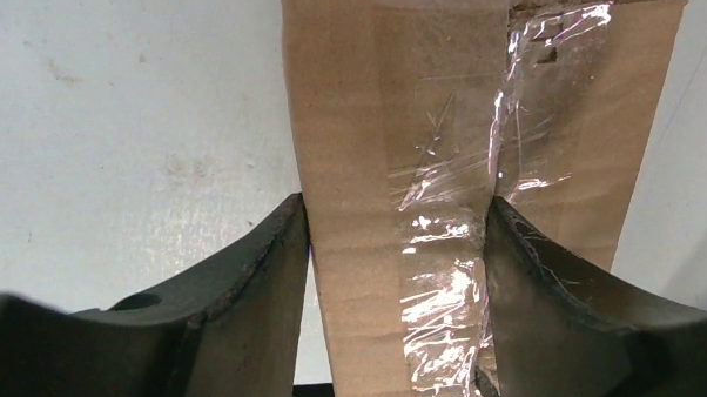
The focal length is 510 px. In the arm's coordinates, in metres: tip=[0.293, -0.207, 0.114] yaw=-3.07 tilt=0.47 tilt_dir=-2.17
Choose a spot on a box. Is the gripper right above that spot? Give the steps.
Box: at (457, 105)
Where the gripper would land: (399, 206)
Gap right in the image ≈ 0.011 m
Gap up in the image ≈ 0.038 m
Image right, in the arm's axes = (cos(yaw), sin(yaw)) = (cos(-3.07), sin(-3.07)) = (-0.997, -0.072)
Image up, in the arm's axes = (-sin(yaw), cos(yaw)) = (0.072, -0.997)
Move = gap right × image right + gap up × image up = 0.011 × (-0.997, -0.072) + 0.038 × (0.072, -0.997) = (-0.008, -0.039) m
Target = tip + move = (0.293, -0.207) + (-0.008, -0.039) = (0.285, -0.246) m
Length of the move = √((-0.008)² + (-0.039)²) = 0.040 m
Lined up (within 0.02 m)? 0.040 ≥ 0.02, so no
